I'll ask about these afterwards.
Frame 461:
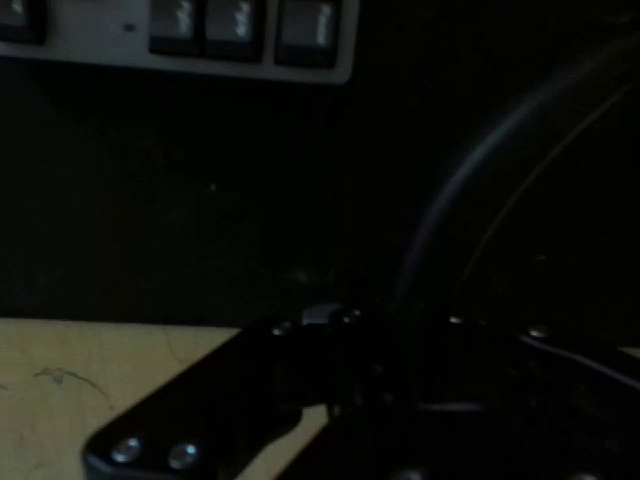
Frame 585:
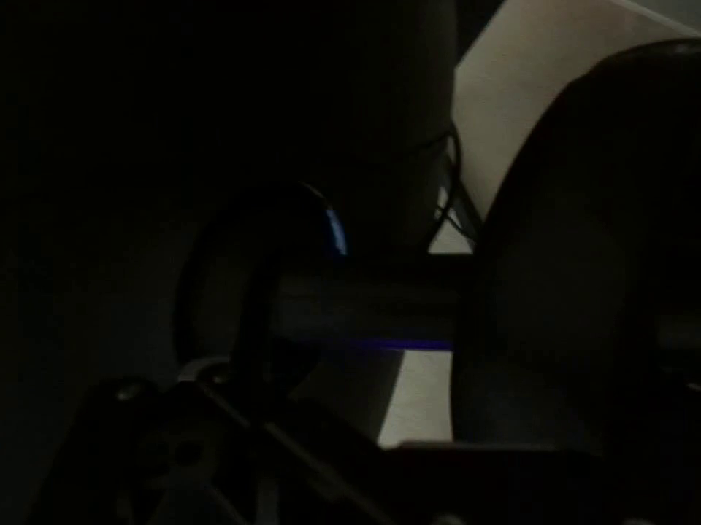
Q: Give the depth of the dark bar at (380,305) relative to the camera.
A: 9.0 inches.
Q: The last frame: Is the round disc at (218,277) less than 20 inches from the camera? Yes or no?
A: Yes.
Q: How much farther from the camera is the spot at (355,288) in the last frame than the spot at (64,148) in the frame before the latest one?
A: 1.6 inches.
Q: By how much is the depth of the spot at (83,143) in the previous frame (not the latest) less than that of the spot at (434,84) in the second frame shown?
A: 8.6 inches.
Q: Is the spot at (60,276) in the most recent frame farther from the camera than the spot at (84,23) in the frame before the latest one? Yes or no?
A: Yes.
